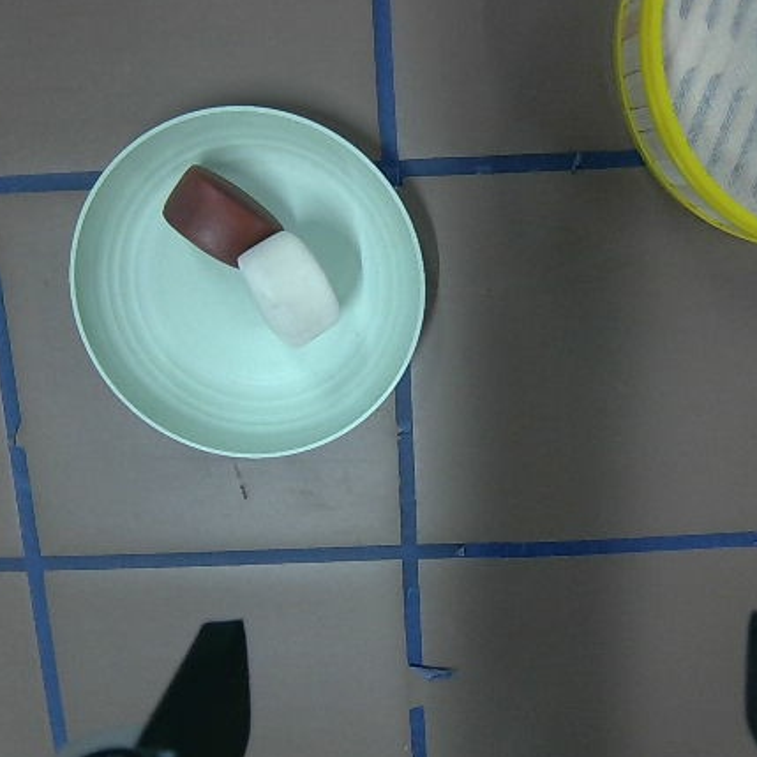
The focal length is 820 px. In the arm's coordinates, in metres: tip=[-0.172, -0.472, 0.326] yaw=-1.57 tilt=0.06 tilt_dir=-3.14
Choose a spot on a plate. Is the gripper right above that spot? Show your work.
Plate: pixel (179, 385)
Where the gripper would land: (452, 348)
Error right in the image: about -0.162 m
Error up in the image: about -0.016 m
Image right, in the arm's axes = (cos(yaw), sin(yaw)) = (cos(-1.57), sin(-1.57)) = (0.001, -1.000)
Image up, in the arm's axes = (-sin(yaw), cos(yaw)) = (1.000, 0.001)
Move = error right * image right + error up * image up = -0.162 * (0.001, -1.000) + (-0.016) * (1.000, 0.001) = (-0.016, 0.162) m
Target = tip + move = (-0.172, -0.472) + (-0.016, 0.162) = (-0.188, -0.310) m
Length of the move = sqrt((-0.016)^2 + 0.162^2) = 0.163 m
Lined up (within 0.02 m)? 0.163 >= 0.02, so no
